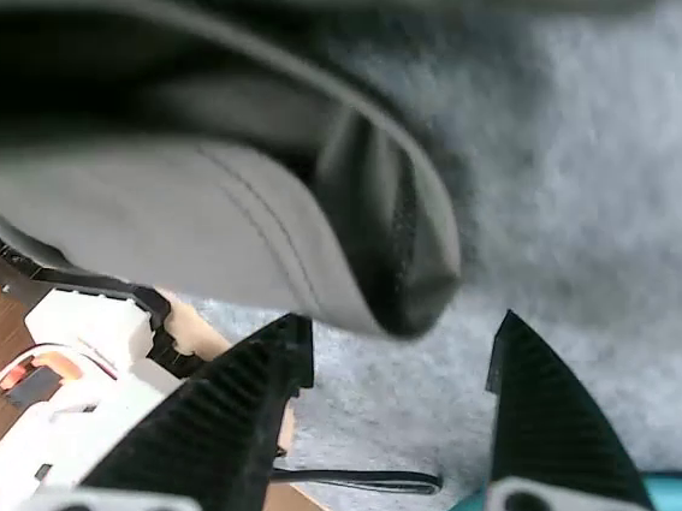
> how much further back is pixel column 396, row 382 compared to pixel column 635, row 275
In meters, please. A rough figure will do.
Roughly 0.06 m
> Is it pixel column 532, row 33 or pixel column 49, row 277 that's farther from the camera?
Pixel column 49, row 277
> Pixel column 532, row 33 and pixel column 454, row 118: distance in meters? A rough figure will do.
Roughly 0.02 m
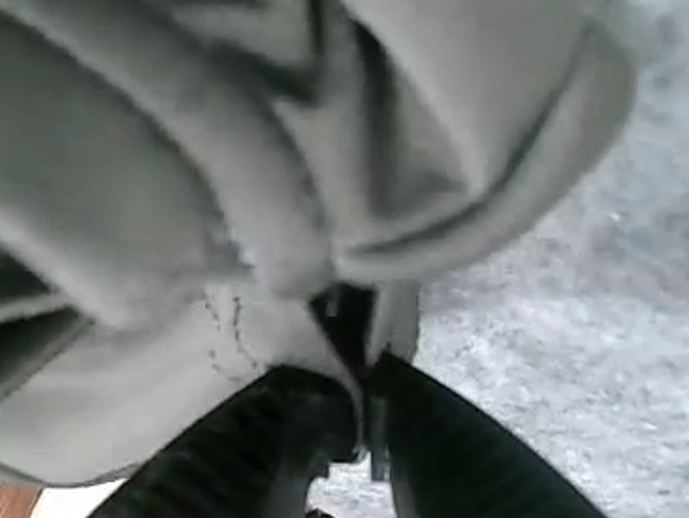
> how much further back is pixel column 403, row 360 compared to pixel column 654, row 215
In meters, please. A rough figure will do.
Roughly 0.03 m
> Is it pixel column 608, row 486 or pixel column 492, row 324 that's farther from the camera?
Pixel column 608, row 486
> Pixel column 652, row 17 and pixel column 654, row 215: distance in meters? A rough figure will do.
Roughly 0.03 m
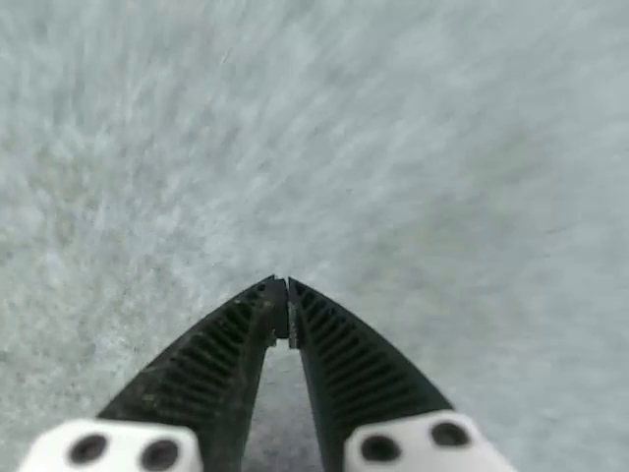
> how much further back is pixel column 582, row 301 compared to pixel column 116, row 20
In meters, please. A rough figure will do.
Roughly 0.11 m
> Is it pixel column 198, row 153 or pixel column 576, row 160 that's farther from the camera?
Pixel column 576, row 160
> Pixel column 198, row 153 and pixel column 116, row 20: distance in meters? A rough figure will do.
Roughly 0.06 m
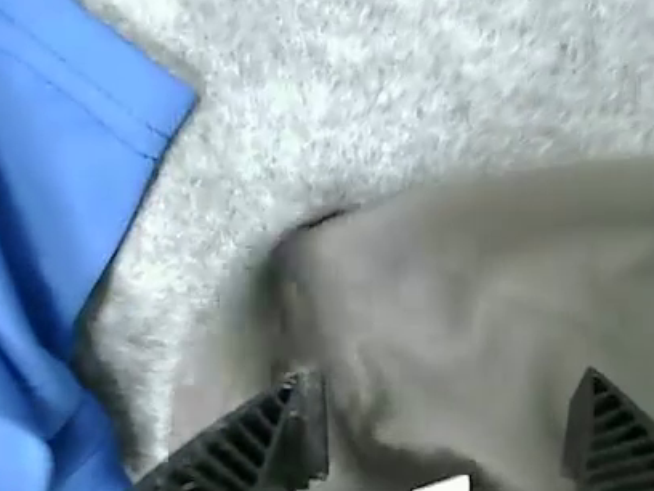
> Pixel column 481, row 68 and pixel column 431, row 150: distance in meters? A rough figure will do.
Roughly 0.02 m
